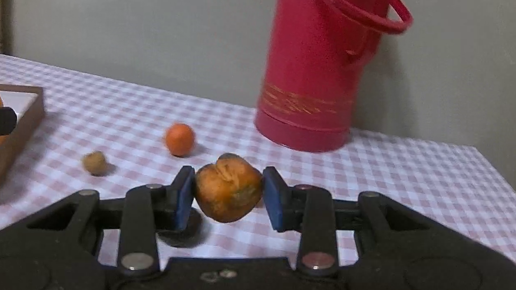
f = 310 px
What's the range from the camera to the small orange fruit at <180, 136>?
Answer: approximately 35.2 centimetres
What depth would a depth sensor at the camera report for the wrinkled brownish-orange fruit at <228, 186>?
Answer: approximately 12.7 centimetres
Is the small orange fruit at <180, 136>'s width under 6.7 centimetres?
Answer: yes
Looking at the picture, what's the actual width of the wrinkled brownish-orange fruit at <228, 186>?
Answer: approximately 3.0 centimetres
